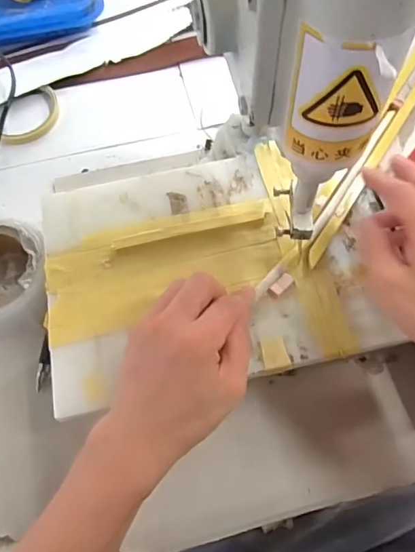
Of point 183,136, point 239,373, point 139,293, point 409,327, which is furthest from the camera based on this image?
point 183,136

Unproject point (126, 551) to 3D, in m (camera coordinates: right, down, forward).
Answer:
(-0.060, 0.205, 0.387)

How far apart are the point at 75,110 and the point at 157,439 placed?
1.306ft

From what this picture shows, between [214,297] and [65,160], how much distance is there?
10.97 inches

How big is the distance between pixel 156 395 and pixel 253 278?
0.442 feet

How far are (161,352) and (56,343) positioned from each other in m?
0.12

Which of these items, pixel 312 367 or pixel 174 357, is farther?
pixel 312 367

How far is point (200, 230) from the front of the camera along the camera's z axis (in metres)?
0.42

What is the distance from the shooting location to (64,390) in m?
0.38

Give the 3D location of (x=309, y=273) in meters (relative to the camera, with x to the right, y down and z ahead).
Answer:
(0.084, -0.003, 0.402)

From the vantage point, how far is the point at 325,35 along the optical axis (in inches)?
7.69

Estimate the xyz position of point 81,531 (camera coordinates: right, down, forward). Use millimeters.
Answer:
(-77, 156, 316)

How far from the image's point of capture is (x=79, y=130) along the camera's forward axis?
1.790ft

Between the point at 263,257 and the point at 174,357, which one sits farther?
the point at 263,257

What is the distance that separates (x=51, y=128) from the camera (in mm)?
544

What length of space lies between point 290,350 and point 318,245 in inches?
3.51

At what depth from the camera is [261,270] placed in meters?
0.41

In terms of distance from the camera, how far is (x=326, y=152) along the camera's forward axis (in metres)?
0.27

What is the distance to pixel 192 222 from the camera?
0.42m

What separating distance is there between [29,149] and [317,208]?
329mm

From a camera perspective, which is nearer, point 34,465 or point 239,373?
point 239,373

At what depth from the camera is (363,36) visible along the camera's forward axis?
0.19m

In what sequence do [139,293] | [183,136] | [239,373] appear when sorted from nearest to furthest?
[239,373] → [139,293] → [183,136]
